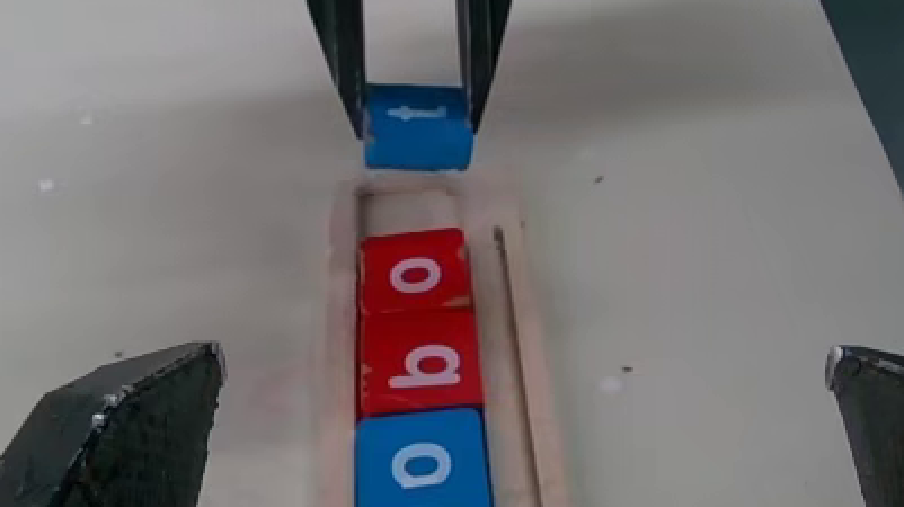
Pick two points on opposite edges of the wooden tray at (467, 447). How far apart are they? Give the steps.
Actual size ≈ 5.9 cm
Edges: (321, 447), (560, 447)
Apparent size = 560 - 321 = 239 px
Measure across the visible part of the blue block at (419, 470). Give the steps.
Actual size ≈ 3.1 cm
Edges: (356, 477), (486, 463)
Apparent size = √((486 - 356)² + (477 - 463)²) = 131 px
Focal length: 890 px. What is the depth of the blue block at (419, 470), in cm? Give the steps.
Distance = focal length × actual size / apparent size = 890 × 3.1 / 131 = 21.1 cm
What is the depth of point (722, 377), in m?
0.231
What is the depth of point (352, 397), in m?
0.227
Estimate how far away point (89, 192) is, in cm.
29.4
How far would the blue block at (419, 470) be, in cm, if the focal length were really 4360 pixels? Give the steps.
Distance = focal length × actual size / apparent size = 4360 × 3.1 / 131 = 103.2 cm
